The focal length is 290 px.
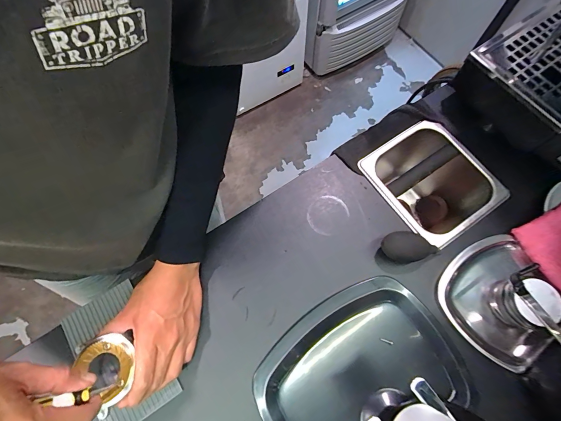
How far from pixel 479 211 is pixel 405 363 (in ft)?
0.80

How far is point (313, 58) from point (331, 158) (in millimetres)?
1344

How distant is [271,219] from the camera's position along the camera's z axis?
1.440ft

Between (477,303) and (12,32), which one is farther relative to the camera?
(477,303)

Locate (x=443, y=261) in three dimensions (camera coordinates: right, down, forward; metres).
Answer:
(0.225, 0.070, 0.406)

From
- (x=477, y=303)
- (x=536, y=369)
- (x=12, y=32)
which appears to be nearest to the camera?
(x=12, y=32)

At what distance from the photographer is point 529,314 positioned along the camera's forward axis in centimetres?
34.6

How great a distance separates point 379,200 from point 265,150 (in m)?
1.25

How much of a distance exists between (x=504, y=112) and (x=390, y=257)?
316mm

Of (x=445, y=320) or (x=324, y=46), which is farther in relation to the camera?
(x=324, y=46)

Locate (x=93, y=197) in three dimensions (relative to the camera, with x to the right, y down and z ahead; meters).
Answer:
(-0.172, -0.012, 0.270)

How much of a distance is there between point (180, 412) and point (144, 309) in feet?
0.45

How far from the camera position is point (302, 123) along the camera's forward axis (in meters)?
1.64

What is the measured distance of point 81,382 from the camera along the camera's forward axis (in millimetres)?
284

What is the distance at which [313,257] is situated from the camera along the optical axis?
42.6cm

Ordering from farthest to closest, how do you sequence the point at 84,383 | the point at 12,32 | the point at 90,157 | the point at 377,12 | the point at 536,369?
the point at 377,12 > the point at 536,369 > the point at 84,383 > the point at 90,157 > the point at 12,32

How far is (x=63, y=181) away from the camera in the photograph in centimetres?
24.4

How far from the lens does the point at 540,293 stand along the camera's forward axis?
1.198ft

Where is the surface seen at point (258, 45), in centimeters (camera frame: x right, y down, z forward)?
(-2.0, -15.2, 27.0)

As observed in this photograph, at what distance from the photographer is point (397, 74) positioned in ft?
5.82

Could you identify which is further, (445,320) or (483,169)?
(483,169)

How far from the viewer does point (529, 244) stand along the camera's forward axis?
0.41m

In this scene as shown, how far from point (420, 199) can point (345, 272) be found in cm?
29.0
